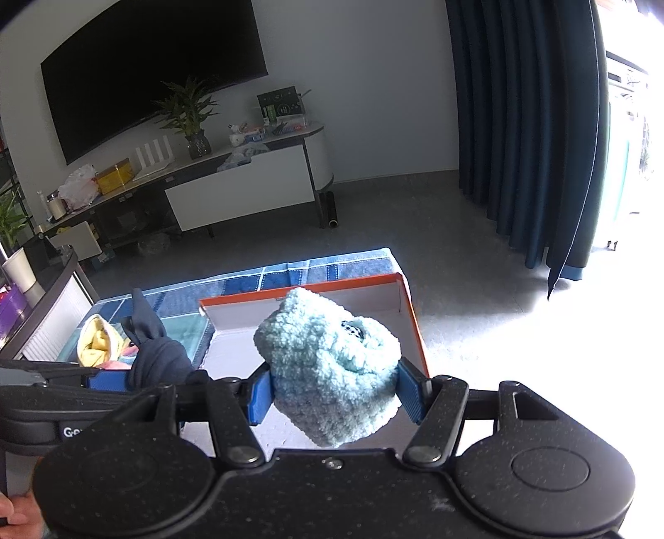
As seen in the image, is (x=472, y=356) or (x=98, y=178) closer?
(x=472, y=356)

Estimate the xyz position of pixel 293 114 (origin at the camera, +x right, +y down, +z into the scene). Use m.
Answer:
(-0.184, -0.814, 1.253)

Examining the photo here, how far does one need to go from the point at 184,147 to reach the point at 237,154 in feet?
1.684

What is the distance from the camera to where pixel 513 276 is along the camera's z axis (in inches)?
34.64

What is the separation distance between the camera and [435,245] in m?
1.097

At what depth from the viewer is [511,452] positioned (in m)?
0.052

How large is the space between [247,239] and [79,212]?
974 mm

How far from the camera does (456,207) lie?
129.1 centimetres

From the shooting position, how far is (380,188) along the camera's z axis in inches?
60.67

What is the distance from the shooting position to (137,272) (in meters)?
1.390

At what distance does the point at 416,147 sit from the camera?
1.429 meters

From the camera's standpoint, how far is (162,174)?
3.788ft

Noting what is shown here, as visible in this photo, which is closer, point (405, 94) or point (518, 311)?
point (518, 311)

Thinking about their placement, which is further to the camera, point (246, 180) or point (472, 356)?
point (246, 180)

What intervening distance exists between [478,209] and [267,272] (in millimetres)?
1155

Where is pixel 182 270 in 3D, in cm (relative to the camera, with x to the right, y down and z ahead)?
(-69.4, -9.7, 130.8)

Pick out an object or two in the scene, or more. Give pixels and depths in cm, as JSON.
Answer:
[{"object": "navy sock", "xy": [155, 352], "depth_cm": 17.8}, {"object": "fluffy light blue sock ball", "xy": [327, 365], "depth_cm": 10.7}, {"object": "box", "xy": [332, 290], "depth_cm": 31.8}, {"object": "TV stand", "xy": [232, 187], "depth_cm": 109.7}]

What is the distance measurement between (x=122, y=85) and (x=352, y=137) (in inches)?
49.50
